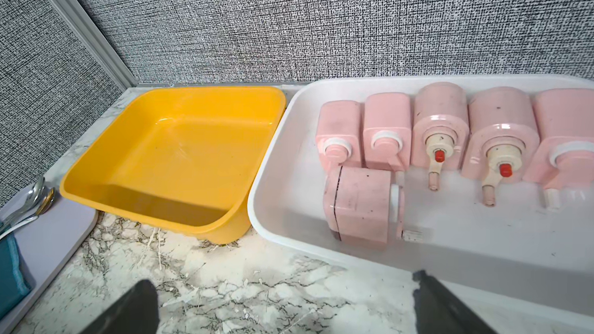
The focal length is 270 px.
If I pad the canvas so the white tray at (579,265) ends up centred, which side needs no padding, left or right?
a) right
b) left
b
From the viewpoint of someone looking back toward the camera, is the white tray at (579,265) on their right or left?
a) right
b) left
b
